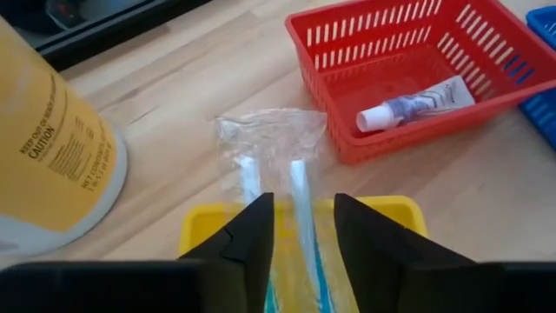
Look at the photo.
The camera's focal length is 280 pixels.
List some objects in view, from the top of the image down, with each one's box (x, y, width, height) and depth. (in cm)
- red plastic basket: [286, 0, 270, 163], 23.4 cm
- black tray: [34, 0, 177, 70], 24.3 cm
- yellow wipes canister: [0, 18, 127, 238], 15.2 cm
- small toothpaste tube: [356, 76, 119, 56], 21.2 cm

